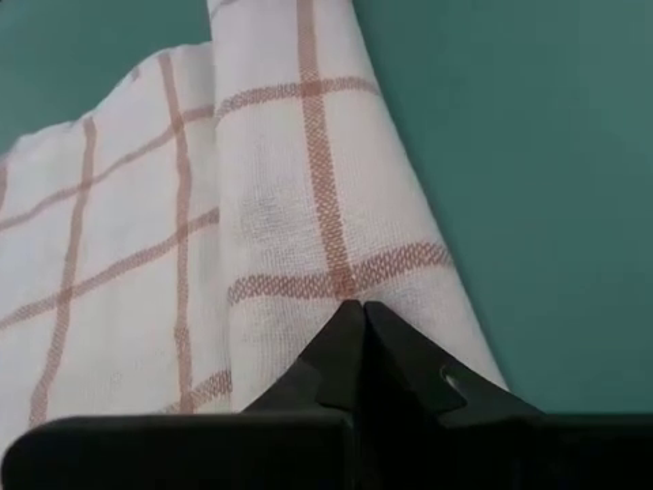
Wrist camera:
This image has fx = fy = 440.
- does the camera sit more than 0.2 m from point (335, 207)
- Nope
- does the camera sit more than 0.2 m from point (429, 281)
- Nope
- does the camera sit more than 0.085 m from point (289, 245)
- Yep
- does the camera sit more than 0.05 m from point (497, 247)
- Yep
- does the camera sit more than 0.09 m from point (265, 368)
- Yep
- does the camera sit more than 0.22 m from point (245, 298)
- Nope
